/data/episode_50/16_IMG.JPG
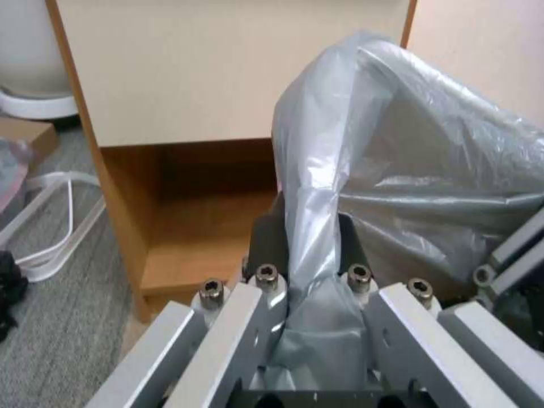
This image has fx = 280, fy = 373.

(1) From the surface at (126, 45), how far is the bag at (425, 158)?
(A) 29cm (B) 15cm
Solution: (A)
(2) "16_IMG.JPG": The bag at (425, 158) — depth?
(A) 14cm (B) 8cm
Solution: (A)
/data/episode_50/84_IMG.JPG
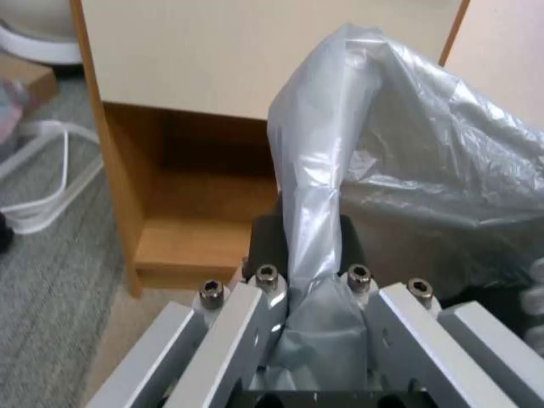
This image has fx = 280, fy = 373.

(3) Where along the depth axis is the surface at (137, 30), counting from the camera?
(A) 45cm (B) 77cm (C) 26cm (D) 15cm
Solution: (C)
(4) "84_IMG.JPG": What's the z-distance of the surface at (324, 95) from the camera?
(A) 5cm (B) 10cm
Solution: (B)
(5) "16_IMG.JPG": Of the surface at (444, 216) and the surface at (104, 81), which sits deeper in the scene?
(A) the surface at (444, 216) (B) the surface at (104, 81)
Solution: (B)
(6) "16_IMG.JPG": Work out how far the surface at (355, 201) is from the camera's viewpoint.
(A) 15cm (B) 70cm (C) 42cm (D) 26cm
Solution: (A)
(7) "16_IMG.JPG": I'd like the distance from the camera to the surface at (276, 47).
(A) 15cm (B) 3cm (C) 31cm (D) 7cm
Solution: (C)
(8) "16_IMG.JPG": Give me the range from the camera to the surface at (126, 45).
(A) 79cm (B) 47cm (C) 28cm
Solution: (C)
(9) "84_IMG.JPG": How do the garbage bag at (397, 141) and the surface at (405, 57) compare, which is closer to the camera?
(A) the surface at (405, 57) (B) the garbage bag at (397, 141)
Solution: (A)
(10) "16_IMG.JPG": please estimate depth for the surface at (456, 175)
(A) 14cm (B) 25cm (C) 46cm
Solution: (A)
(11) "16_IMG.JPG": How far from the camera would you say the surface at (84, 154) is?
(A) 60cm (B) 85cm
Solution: (B)
